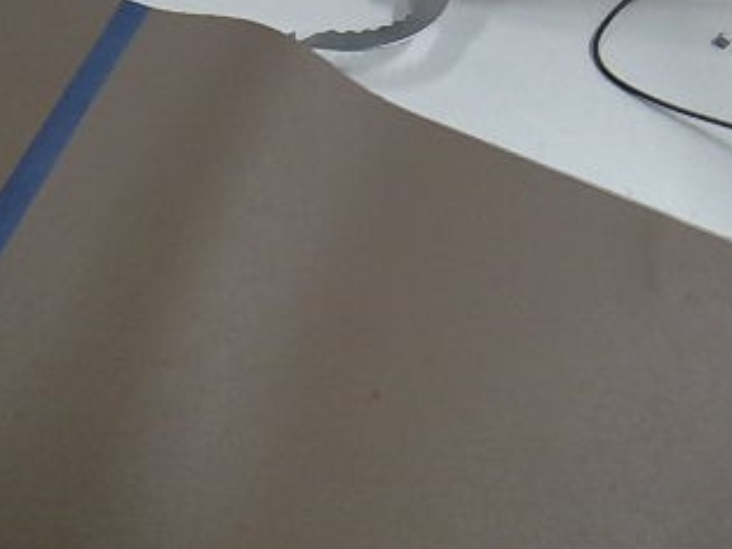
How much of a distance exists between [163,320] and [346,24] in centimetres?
30.0

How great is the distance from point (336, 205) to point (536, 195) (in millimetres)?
75

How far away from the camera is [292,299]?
331mm

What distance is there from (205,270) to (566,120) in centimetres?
30.4

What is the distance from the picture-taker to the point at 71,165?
0.336 metres

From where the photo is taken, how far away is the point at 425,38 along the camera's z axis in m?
0.584

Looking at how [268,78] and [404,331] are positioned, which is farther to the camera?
[268,78]

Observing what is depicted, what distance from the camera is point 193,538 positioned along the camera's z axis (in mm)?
279

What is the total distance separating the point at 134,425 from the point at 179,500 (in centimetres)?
2.4

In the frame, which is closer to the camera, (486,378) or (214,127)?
(486,378)

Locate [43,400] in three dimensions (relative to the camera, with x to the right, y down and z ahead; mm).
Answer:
(-86, 34, 289)

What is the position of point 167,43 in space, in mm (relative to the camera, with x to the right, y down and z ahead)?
(-69, -80, 379)

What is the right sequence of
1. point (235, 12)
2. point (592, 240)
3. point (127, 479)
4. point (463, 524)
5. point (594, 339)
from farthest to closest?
point (235, 12) → point (592, 240) → point (594, 339) → point (463, 524) → point (127, 479)

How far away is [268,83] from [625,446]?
171 millimetres

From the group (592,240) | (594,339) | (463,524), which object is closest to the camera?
(463,524)

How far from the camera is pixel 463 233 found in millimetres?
366

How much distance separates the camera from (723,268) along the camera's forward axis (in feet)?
1.283

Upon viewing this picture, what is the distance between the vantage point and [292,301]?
33.1cm

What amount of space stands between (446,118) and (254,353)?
0.266 m

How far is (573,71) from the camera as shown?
603mm

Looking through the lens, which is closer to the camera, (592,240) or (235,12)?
(592,240)

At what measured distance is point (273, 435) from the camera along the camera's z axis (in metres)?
0.303

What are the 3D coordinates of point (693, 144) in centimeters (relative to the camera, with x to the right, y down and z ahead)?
(17.7, -7.0, 59.6)
